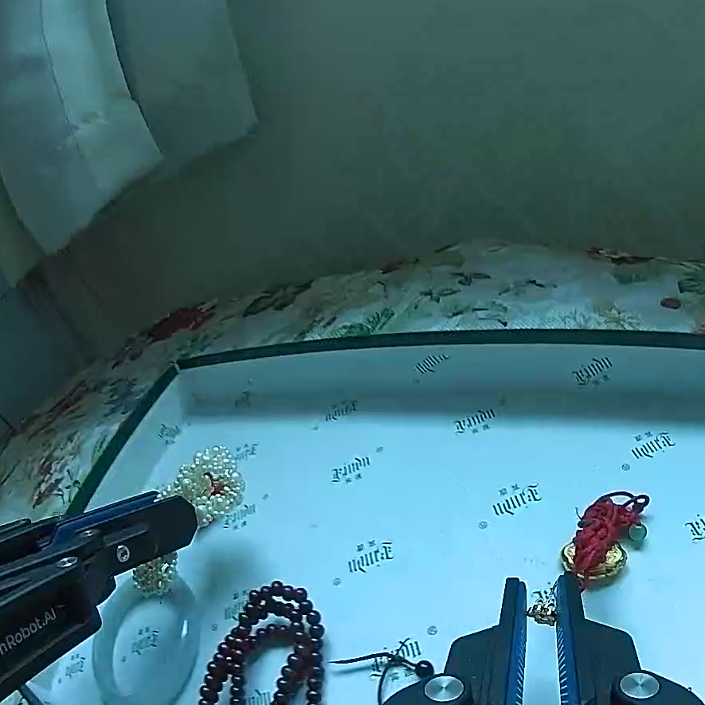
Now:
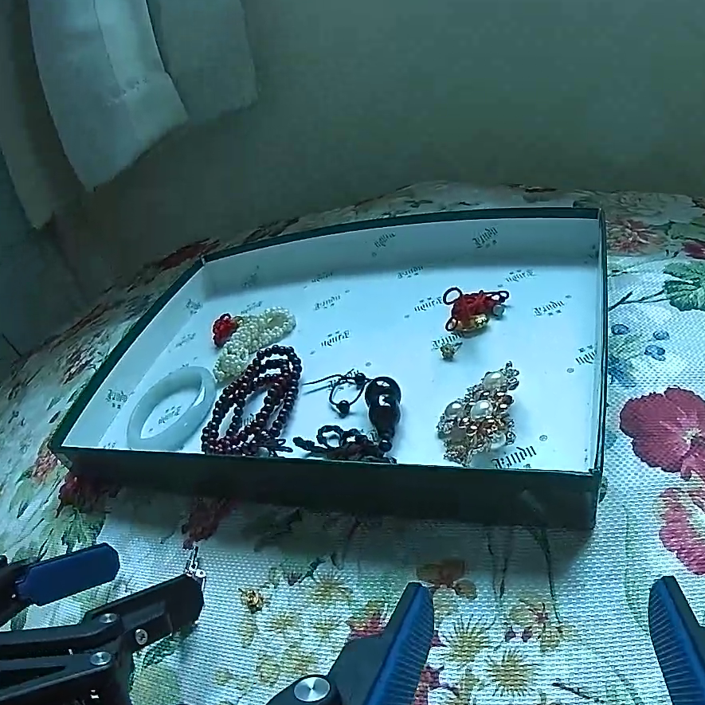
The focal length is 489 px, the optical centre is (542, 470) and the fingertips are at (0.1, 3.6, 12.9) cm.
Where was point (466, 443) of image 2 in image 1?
out of view
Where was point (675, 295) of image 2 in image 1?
out of view
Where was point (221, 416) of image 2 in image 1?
[214, 694]
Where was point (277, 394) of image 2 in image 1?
[296, 674]
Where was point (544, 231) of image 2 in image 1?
[684, 368]
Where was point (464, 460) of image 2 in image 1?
out of view
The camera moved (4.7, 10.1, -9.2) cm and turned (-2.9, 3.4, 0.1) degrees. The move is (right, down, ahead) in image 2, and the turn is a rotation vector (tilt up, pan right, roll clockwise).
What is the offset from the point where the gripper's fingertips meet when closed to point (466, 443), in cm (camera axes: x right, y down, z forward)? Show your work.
In image 1: out of view, so can't triangulate
Estimated depth ≈ 20.0 cm
Right of the camera = (x − centre x) × depth / focal length = (466 − 542) × 20.0 / 489 = -3.1 cm
Down from the camera = (y − centre y) × depth / focal length = (443 − 470) × 20.0 / 489 = -1.1 cm
From the fingertips = (right, down, depth) − fingertips = (-3.1, -1.1, 20.0) − (0.1, 3.6, 12.9) = (-3.2, -4.7, 7.1) cm
Between the fingers? no
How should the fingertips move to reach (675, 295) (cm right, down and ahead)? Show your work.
In image 1: out of view, so can't triangulate
Estimated depth ≈ 27.5 cm
Right of the camera ≈ 8.0 cm
Down from the camera ≈ -10.7 cm
From the fingertips = (right, down, depth) − fingertips = (8.0, -10.7, 27.5) − (0.1, 3.6, 12.9) = (7.9, -14.3, 14.6) cm
Between the fingers? no
